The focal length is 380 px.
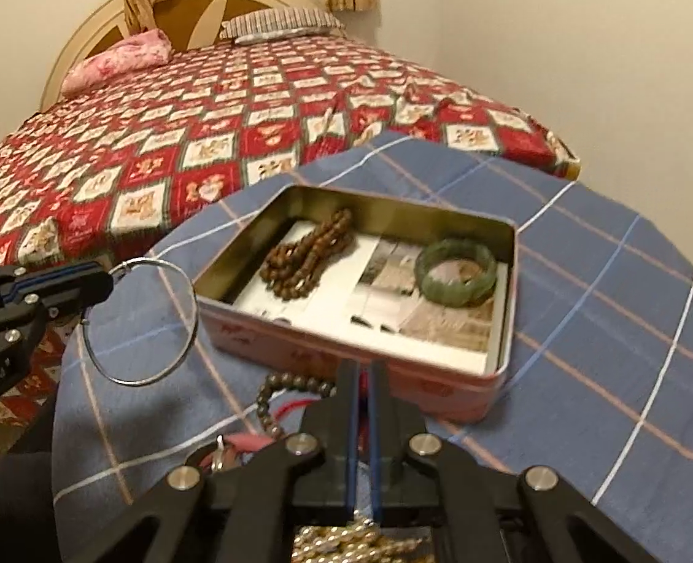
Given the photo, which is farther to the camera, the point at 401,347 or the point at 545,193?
the point at 545,193

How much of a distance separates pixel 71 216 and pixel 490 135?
0.629 meters

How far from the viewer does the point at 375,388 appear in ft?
0.340

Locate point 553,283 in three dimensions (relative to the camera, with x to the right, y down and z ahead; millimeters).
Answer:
(174, 3, 281)

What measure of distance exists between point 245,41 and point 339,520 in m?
2.003

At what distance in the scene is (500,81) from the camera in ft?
5.429

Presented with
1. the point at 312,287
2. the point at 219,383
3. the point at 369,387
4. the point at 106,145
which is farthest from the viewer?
the point at 106,145

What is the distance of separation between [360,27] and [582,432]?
2509 millimetres

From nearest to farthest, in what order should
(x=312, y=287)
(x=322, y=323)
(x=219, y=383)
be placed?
1. (x=219, y=383)
2. (x=322, y=323)
3. (x=312, y=287)

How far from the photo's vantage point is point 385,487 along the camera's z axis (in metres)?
0.069

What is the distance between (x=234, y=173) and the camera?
1.517 ft

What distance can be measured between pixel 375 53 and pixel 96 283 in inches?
49.27

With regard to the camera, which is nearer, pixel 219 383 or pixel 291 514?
pixel 291 514

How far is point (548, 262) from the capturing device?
0.301 metres

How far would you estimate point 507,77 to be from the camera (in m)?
1.595

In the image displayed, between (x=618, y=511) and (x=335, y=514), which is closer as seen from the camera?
(x=335, y=514)

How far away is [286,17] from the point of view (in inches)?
61.88

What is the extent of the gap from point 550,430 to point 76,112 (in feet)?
5.299

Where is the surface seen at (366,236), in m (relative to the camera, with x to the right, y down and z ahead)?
(0.018, -0.040, 0.336)

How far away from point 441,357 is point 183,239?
0.841 ft

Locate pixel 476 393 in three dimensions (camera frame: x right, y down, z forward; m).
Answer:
(0.067, 0.058, 0.181)

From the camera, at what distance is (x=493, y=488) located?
0.217 feet

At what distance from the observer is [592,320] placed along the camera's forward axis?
249 millimetres
